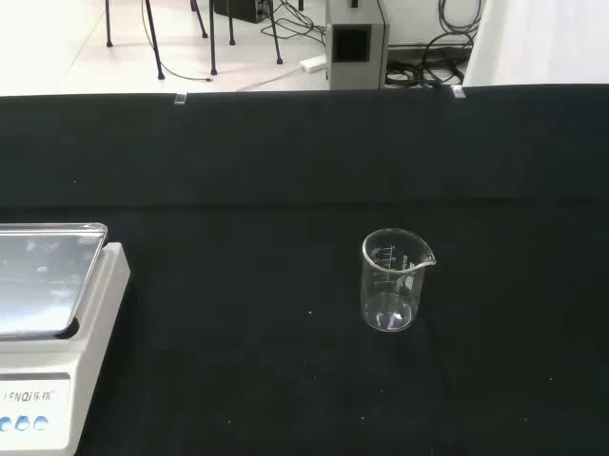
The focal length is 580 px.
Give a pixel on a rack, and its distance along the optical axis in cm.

I don't see the rack anywhere in the frame.

Of point (x=581, y=278) and the scale, which has the smaller depth?

The scale is in front.

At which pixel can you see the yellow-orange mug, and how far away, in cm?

I'd need a view that shows the yellow-orange mug, and this one doesn't.

Depth to point (x=540, y=280), please. No need to be exact.

Roughly 70 cm.

